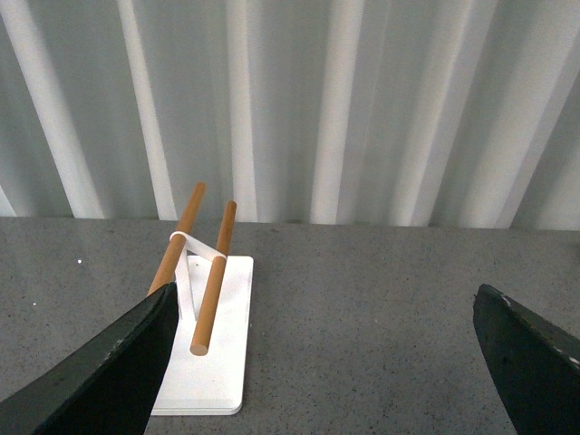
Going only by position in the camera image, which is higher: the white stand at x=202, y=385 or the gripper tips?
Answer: the gripper tips
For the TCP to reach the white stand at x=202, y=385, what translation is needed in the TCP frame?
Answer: left: 3.9 inches / down: 10.5 inches / forward: 6.5 inches
